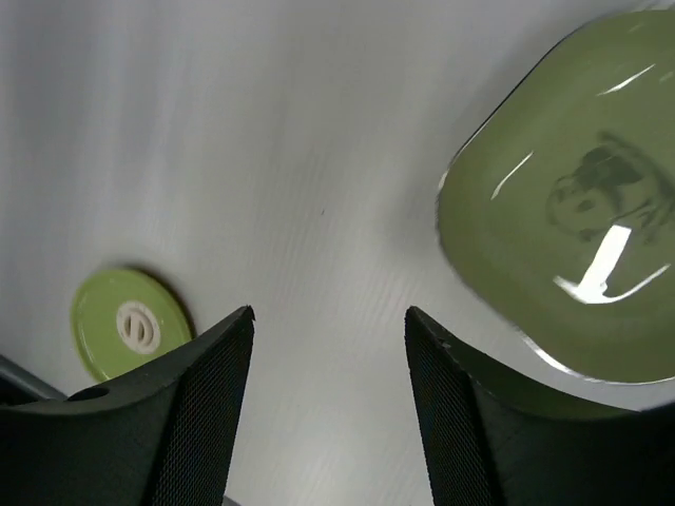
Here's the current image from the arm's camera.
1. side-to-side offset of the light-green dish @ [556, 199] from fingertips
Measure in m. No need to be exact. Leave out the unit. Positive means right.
+0.12
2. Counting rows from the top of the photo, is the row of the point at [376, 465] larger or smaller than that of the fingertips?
larger
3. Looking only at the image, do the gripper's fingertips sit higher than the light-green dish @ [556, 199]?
no
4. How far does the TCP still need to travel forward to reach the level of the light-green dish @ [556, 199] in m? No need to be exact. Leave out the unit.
0.08
